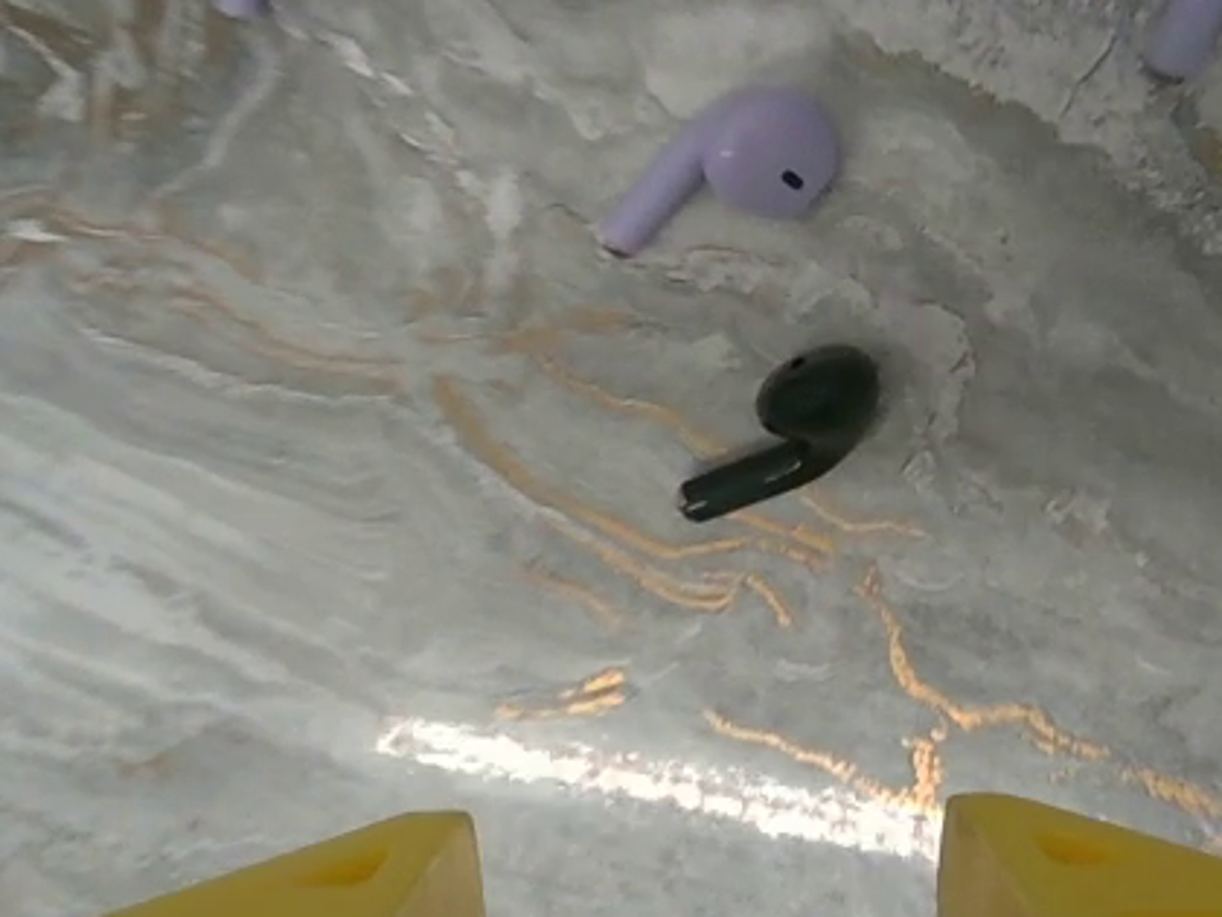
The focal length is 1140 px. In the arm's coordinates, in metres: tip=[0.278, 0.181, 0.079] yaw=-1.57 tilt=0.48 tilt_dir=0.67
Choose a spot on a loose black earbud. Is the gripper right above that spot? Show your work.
Loose black earbud: pixel (787, 429)
Where the gripper would land: (851, 650)
Error right in the picture ≈ -0.005 m
Error up in the picture ≈ 0.031 m
Picture right, in the arm's axes = (cos(yaw), sin(yaw)) = (cos(-1.57), sin(-1.57)) = (0.001, -1.000)
Picture up, in the arm's axes = (-sin(yaw), cos(yaw)) = (1.000, 0.001)
Move = error right × picture right + error up × picture up = -0.005 × (0.001, -1.000) + 0.031 × (1.000, 0.001) = (0.031, 0.005) m
New position = tip + move = (0.278, 0.181) + (0.031, 0.005) = (0.309, 0.186) m
Distance to move = √(0.031² + 0.005²) = 0.031 m
Lined up (within 0.02 m)? 0.031 ≥ 0.02, so no
